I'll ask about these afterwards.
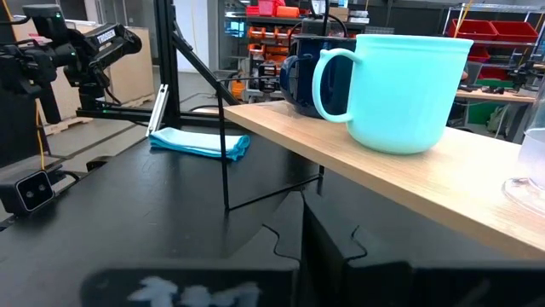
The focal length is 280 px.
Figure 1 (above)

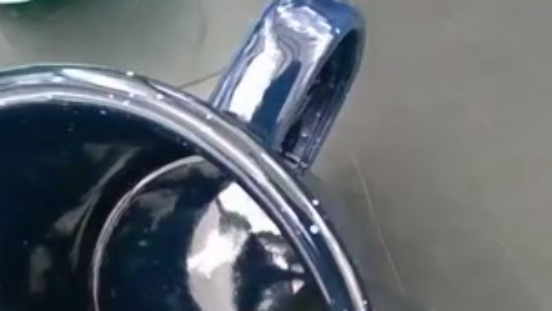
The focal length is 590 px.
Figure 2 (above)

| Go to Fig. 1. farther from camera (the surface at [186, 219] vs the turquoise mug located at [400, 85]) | the surface at [186, 219] |
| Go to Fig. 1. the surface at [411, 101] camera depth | 202 mm |
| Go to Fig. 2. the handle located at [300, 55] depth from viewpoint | 106 mm |
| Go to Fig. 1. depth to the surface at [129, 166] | 496 mm |
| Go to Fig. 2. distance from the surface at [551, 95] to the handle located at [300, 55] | 154 mm |
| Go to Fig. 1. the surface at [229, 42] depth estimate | 5047 mm |
